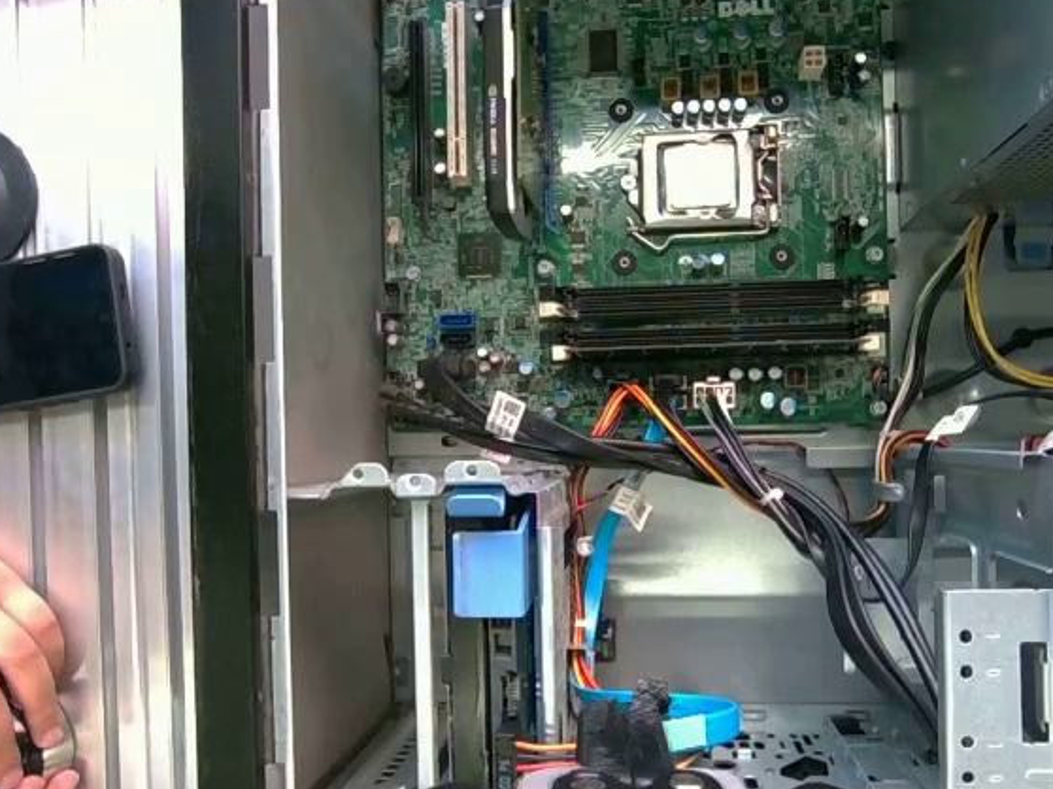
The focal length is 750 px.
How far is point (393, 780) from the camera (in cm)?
28.0
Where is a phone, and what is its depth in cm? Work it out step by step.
Position in the image: (51, 312)
Endpoints: (38, 258), (57, 402)
Size in the image = √((57 - 38)² + (402 - 258)²) = 145 px
Physical size ≈ 7.9 cm
Depth = focal length · physical size / size in the image = 750 · 7.9 / 145 = 40.9 cm
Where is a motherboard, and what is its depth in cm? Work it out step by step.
Position in the image: (635, 165)
Endpoints: (385, 202), (884, 202)
Size in the image = 884 - 385 = 499 px
Physical size ≈ 24.4 cm
Depth = focal length · physical size / size in the image = 750 · 24.4 / 499 = 36.7 cm
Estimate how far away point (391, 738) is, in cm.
32.5
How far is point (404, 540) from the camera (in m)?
0.392
